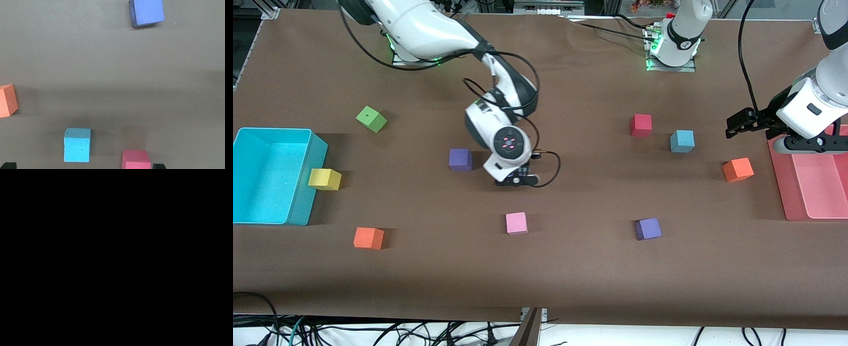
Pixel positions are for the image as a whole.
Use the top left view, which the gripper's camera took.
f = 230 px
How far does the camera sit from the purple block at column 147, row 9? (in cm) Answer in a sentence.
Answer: The purple block at column 147, row 9 sits 47.6 cm from the camera.
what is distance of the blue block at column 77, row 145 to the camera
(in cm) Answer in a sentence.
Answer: From where the picture was taken, the blue block at column 77, row 145 is about 51.1 cm away.
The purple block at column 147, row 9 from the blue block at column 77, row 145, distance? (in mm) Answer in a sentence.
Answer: Measured in 3D, the distance from the purple block at column 147, row 9 to the blue block at column 77, row 145 is 328 mm.
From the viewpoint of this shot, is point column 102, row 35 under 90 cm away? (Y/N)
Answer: Y
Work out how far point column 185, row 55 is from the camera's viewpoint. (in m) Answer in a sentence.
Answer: Point column 185, row 55 sits 0.559 m from the camera.
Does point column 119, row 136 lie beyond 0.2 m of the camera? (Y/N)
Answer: Y
